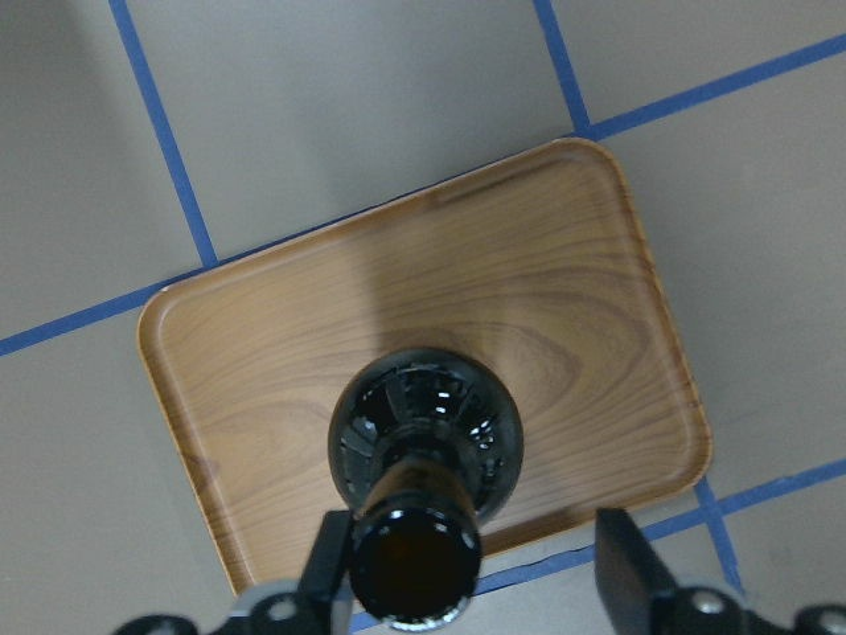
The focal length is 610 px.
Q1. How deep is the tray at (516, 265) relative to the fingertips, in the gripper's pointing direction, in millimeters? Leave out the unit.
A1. 220

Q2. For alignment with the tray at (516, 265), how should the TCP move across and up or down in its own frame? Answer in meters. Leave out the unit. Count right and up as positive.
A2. [0.042, 0.068]

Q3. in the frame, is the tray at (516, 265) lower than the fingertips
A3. no

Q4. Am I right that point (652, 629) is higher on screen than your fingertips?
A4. no

